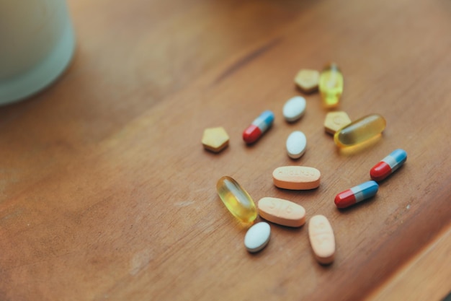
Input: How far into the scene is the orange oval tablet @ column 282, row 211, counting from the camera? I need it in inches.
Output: 11.8 inches.
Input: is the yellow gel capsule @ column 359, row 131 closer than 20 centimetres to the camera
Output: Nope.
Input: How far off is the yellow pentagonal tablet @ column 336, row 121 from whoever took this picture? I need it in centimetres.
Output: 32.8 centimetres.
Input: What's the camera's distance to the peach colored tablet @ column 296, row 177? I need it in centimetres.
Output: 30.8 centimetres.
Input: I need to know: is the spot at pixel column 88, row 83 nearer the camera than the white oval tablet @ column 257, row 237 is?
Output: Nope.
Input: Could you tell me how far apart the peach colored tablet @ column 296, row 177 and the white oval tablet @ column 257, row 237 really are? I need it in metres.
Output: 0.031 metres.
